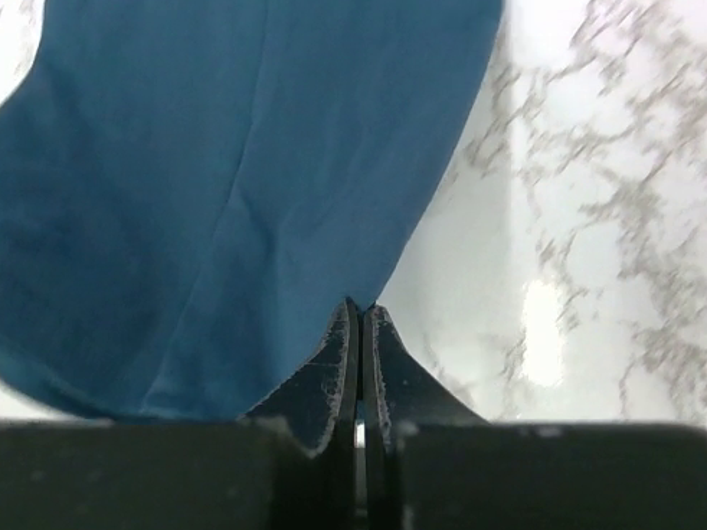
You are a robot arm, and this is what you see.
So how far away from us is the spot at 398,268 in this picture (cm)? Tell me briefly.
Measured from the camera, the spot at 398,268 is 26.8cm away.
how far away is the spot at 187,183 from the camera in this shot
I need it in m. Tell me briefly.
The spot at 187,183 appears at a camera distance of 0.272m.
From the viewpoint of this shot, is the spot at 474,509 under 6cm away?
yep
